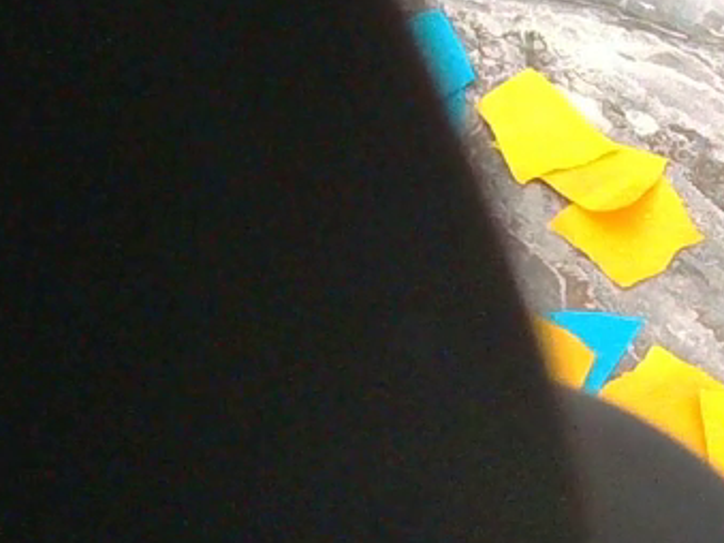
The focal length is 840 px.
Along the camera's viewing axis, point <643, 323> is 12.5 inches out.
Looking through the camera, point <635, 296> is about 12.8 inches away.
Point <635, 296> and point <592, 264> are 0.9 inches apart.
